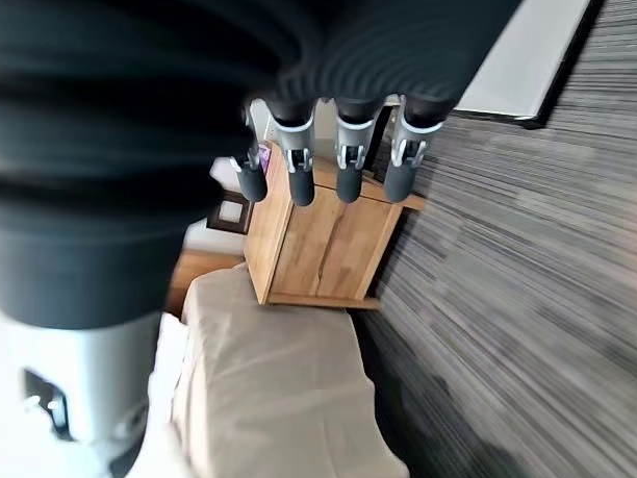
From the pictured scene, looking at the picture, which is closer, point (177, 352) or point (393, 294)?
point (177, 352)

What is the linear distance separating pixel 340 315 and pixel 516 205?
1.672ft

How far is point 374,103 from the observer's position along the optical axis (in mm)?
129

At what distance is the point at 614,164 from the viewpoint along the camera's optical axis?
1.857 ft

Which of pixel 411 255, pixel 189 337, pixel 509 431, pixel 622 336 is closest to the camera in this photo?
pixel 622 336

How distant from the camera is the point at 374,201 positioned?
875 millimetres

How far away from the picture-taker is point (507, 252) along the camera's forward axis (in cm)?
70.7

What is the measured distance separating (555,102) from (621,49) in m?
0.12

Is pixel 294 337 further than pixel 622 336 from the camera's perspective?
Yes

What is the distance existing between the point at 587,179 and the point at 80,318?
755 mm

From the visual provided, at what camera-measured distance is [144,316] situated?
72 millimetres

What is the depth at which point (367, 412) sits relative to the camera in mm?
652

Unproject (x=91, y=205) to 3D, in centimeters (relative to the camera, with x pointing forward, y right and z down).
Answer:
(5.4, -3.8, -0.5)

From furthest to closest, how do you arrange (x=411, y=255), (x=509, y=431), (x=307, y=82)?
(x=411, y=255) → (x=509, y=431) → (x=307, y=82)

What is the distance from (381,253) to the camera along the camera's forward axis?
3.099 feet

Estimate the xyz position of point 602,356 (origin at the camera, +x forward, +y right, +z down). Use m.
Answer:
(0.539, 0.461, 0.192)

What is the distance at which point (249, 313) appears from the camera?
0.86 m

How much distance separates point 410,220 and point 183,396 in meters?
0.74

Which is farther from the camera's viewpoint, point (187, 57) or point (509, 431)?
point (509, 431)

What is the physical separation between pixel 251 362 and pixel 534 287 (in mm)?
597

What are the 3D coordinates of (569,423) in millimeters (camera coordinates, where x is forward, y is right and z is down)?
(559, 430, 316)

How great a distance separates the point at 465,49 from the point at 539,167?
73.2 cm

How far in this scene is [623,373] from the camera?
51.0 centimetres
